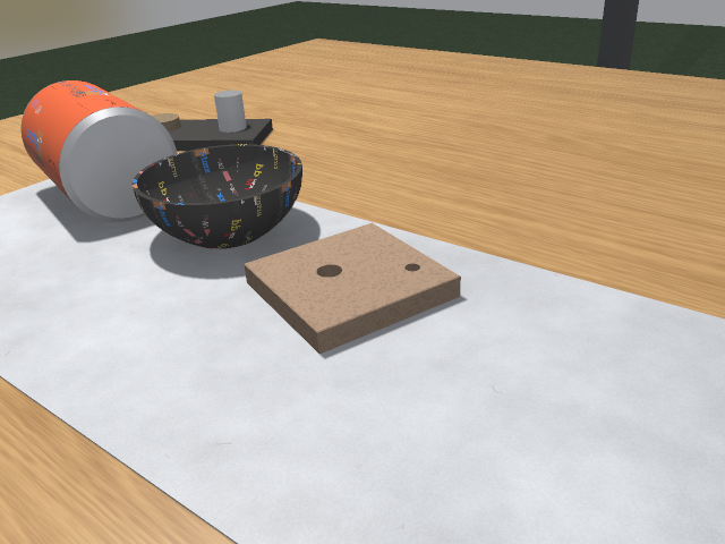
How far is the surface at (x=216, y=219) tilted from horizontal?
76°
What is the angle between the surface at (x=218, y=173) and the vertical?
26°
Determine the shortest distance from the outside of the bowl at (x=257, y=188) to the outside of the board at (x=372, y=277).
24 millimeters
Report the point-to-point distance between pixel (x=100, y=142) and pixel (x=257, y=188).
99 millimeters
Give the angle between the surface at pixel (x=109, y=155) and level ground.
90°
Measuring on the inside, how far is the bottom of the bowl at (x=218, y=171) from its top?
37 millimeters
